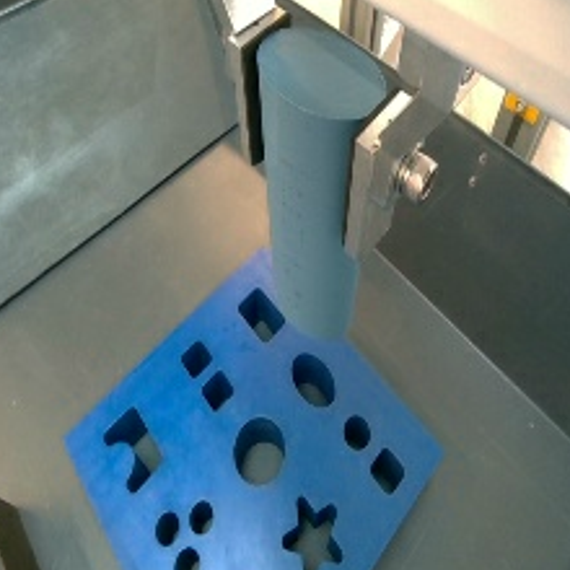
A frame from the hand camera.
> how far is it the point at <138, 338> to the point at <441, 366>
(Unit: centimeters)
32.3
> Determine the additional camera distance of the point at <138, 338> over the point at <325, 231>. (Unit: centimeters)
30.3
> I need to know which is nearer the camera, the point at <353, 410> or the point at <441, 366>.
point at <353, 410>
> So how far is the point at <213, 325> from the point at <353, 410>, in centimeters?
14.3
> Estimate the camera's range to the point at <1, 299>. (Unit: centimeters)
46.2
